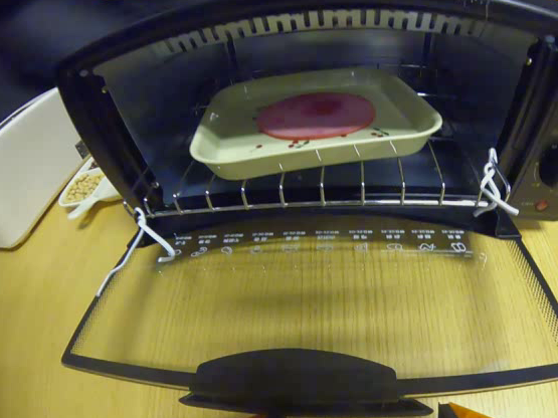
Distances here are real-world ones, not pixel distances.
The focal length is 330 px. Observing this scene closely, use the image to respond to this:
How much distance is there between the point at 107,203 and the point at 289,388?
0.300 metres

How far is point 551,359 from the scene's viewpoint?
0.126 meters

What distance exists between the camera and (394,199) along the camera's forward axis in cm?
19.6

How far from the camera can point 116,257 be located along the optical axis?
0.880 feet

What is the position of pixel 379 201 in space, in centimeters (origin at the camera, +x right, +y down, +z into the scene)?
(6.1, -0.7, 19.9)

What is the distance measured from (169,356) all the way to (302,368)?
0.293 ft

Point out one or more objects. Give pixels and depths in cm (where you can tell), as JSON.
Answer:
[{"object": "pale green tray", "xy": [228, 155], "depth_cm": 19.6}, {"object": "wire rack", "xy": [309, 193]}, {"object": "white boxy container", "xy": [12, 170]}]

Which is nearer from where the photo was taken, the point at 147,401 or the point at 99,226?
the point at 147,401

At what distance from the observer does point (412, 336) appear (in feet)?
0.545

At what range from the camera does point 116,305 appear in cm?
22.6

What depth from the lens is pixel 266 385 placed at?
0.151 m

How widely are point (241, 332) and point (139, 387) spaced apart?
3.40 inches

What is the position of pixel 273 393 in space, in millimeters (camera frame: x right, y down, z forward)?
(-7, 107, 145)

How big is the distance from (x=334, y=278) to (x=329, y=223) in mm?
54

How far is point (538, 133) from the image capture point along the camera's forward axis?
0.143 metres

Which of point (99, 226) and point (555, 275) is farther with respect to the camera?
point (99, 226)

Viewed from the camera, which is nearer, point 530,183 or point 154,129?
point 530,183

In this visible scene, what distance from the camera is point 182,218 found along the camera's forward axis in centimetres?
23.9
